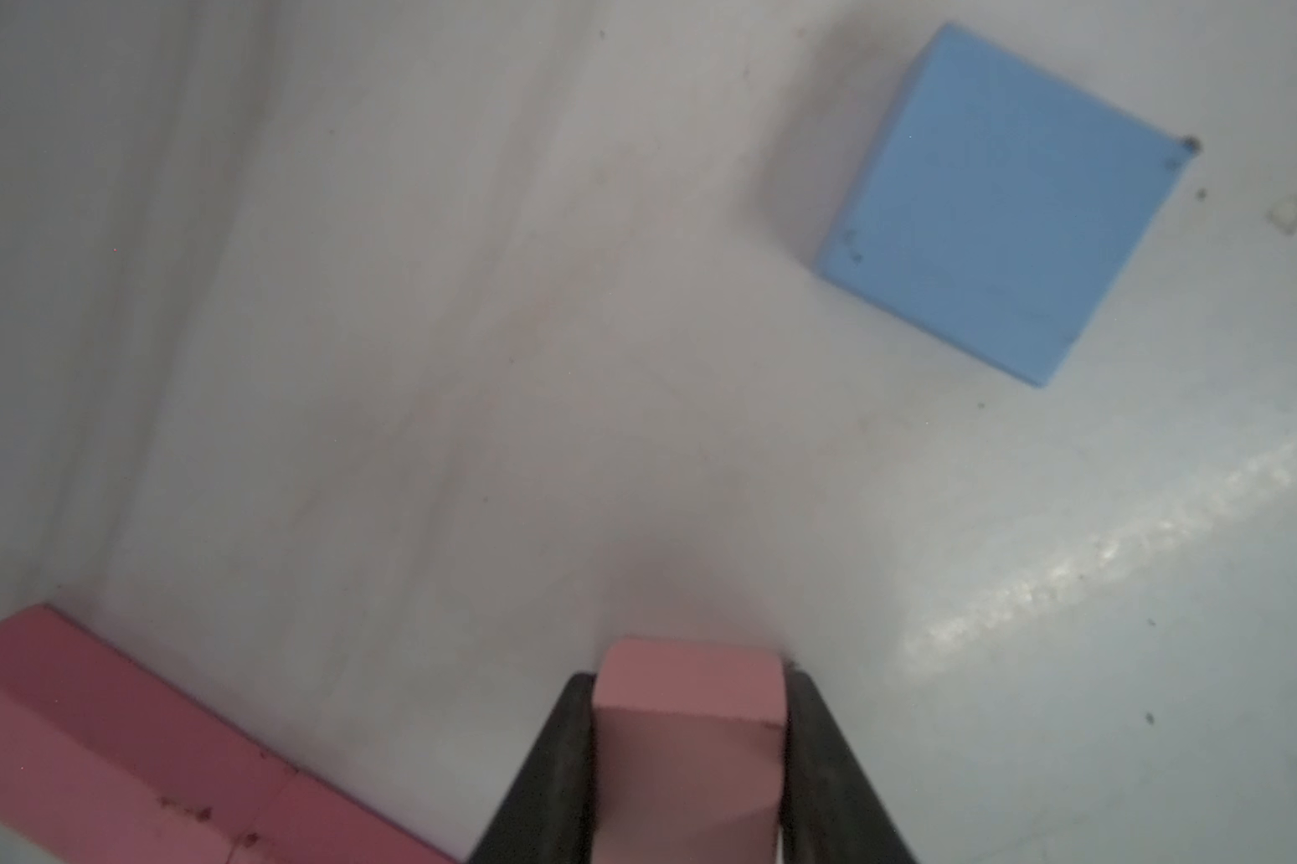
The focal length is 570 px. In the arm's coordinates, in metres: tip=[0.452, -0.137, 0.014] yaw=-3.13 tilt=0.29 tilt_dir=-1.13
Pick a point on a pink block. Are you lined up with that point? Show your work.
Pink block: pixel (689, 751)
Spot straight below the gripper: (690, 708)
Gap right in the image ≈ 0.002 m
Gap up in the image ≈ 0.003 m
Image right, in the arm's axes = (cos(yaw), sin(yaw)) = (cos(-3.13), sin(-3.13)) = (-1.000, -0.012)
Image up, in the arm's axes = (-sin(yaw), cos(yaw)) = (0.012, -1.000)
Move = gap right × image right + gap up × image up = 0.002 × (-1.000, -0.012) + 0.003 × (0.012, -1.000) = (-0.002, -0.003) m
Target = tip + move = (0.452, -0.137) + (-0.002, -0.003) = (0.450, -0.140) m
Distance to move = √((-0.002)² + (-0.003)²) = 0.004 m
Lined up (within 0.02 m)? 0.004 < 0.02, so yes
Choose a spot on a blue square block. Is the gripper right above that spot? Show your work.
Blue square block: pixel (998, 203)
Spot straight below the gripper: (690, 708)
Gap right in the image ≈ 0.038 m
Gap up in the image ≈ 0.075 m
Image right, in the arm's axes = (cos(yaw), sin(yaw)) = (cos(-3.13), sin(-3.13)) = (-1.000, -0.012)
Image up, in the arm's axes = (-sin(yaw), cos(yaw)) = (0.012, -1.000)
Move = gap right × image right + gap up × image up = 0.038 × (-1.000, -0.012) + 0.075 × (0.012, -1.000) = (-0.037, -0.075) m
Target = tip + move = (0.452, -0.137) + (-0.037, -0.075) = (0.415, -0.212) m
Distance to move = √((-0.037)² + (-0.075)²) = 0.084 m
Lined up (within 0.02 m)? 0.084 ≥ 0.02, so no
